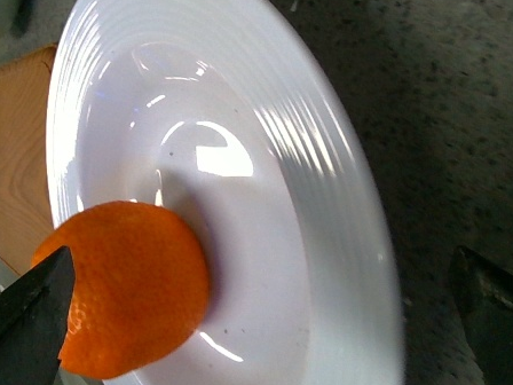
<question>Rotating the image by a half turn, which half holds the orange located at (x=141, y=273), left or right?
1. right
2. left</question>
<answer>1.</answer>
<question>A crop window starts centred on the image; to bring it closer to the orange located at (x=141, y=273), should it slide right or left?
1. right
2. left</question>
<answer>2.</answer>
